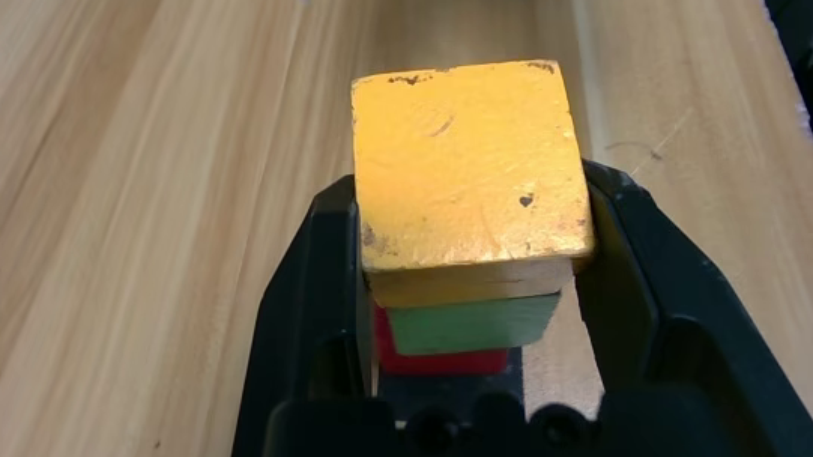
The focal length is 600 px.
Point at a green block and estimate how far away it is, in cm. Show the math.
Pixel: (501, 322)
Edge pixels: (393, 333), (549, 319)
Size in pixels = sqrt((549 - 393)**2 + (333 - 319)**2) = 157 px
Actual size ~ 3.5 cm
Distance from the camera = focal length * actual size / size in pixels = 600 * 3.5 / 157 = 13.4 cm
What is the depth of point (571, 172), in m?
0.106
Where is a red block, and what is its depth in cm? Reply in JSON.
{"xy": [471, 363], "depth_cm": 18.8}
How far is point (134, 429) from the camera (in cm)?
19.9
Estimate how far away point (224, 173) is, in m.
0.252
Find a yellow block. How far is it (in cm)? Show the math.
Pixel: (471, 184)
Edge pixels: (461, 66), (482, 300)
Size in pixels = sqrt((482 - 461)**2 + (300 - 66)**2) = 235 px
Actual size ~ 4.5 cm
Distance from the camera = focal length * actual size / size in pixels = 600 * 4.5 / 235 = 11.5 cm
